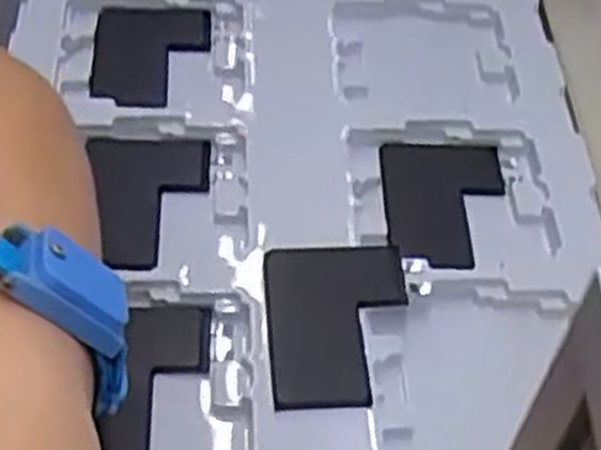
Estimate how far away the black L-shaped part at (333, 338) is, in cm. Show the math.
Endpoints: (332, 248), (332, 409)
Physical size ≈ 6.6 cm
Size in the image = 409 - 248 = 161 px
Focal length ≈ 970 px
Distance from the camera = focal length · physical size / size in the image = 970 · 6.6 / 161 = 39.8 cm
